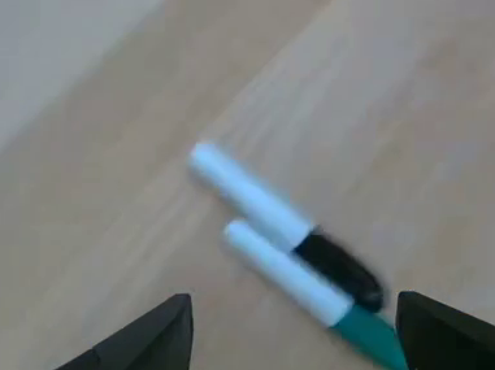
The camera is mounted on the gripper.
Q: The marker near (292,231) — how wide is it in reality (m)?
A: 0.014 m
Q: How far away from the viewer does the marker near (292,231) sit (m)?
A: 0.156 m
